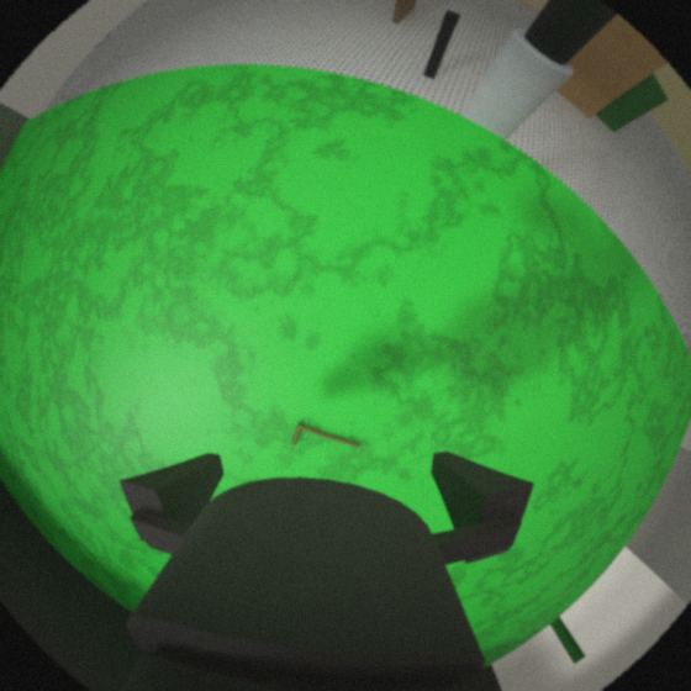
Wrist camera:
<question>Estimate the camera's range to the hex key near (322,434). Measure in cm.</question>
<answer>15.8 centimeters</answer>
<question>What's the depth of the point at (504,407) in this frame? Measure in cm.</question>
<answer>16.1 centimeters</answer>
<question>Where along the depth axis is the point at (269,465), counting from the camera? Measure in cm.</question>
<answer>16.4 centimeters</answer>
